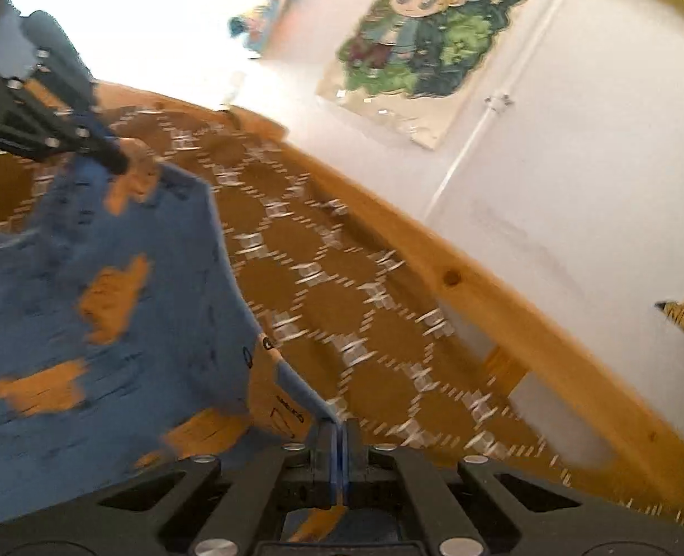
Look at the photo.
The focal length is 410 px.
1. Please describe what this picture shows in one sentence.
A tilted view from a gripper camera shows a blue cloth with orange patches being held up in front of a brown patterned fabric and a wooden rail, with a white wall behind them.
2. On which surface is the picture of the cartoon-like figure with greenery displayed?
On the white wall.
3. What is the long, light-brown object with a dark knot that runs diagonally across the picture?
It is a wooden rail.
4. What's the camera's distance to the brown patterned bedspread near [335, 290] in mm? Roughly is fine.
about 449 mm
